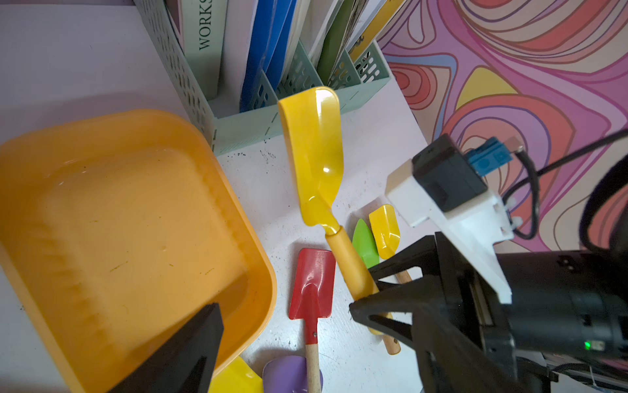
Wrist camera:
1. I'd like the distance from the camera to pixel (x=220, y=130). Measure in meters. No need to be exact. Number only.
0.25
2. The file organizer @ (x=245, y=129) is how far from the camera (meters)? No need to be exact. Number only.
0.28
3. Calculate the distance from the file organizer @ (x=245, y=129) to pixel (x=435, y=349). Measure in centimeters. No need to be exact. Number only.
27
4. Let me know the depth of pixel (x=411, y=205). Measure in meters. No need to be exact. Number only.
0.14
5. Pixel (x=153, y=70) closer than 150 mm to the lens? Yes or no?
no
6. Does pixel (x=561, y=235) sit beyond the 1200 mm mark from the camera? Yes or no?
no
